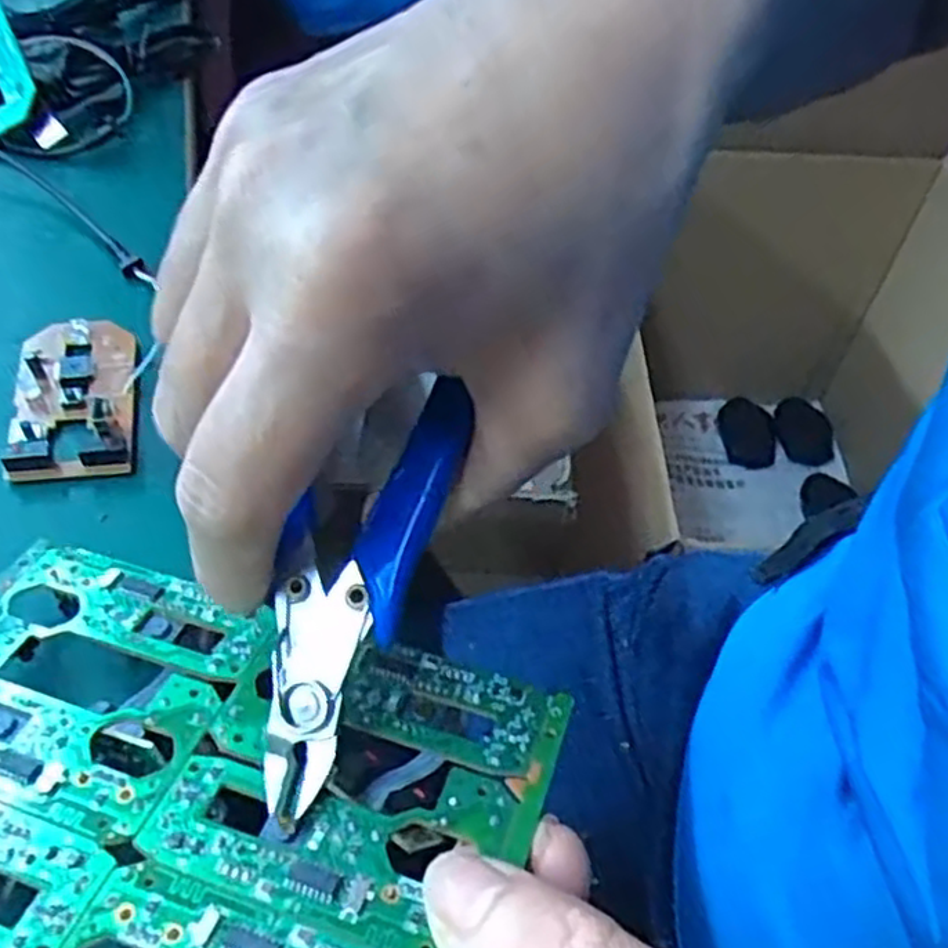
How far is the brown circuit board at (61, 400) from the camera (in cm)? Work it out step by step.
Edge pixels: (70, 320), (70, 480)
Actual size ≈ 5.1 cm
Size in the image = 480 - 320 = 160 px
Focal length ≈ 890 px
Distance = focal length · actual size / size in the image = 890 · 5.1 / 160 = 28.4 cm
